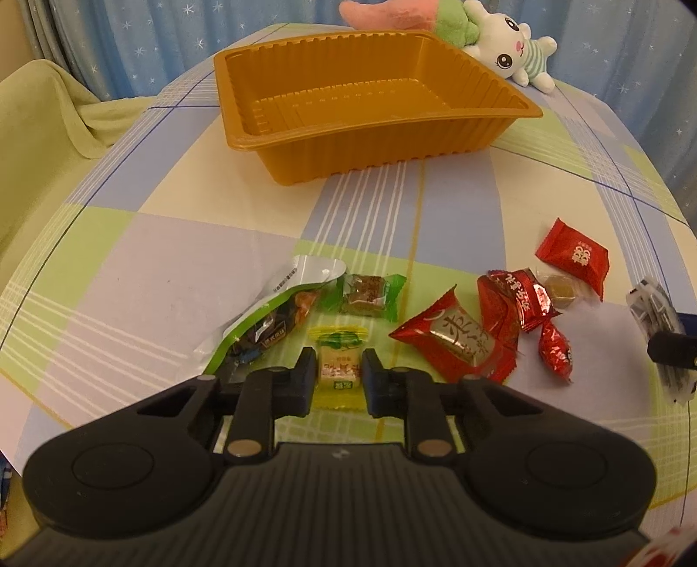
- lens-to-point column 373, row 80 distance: 35.2 centimeters
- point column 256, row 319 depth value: 15.5 centimeters
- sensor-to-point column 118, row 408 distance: 15.0 centimeters
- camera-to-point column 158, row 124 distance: 31.2 centimeters
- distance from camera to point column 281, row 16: 59.8 centimeters
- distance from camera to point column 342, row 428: 15.5 centimeters
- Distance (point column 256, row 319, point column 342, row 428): 7.1 centimeters
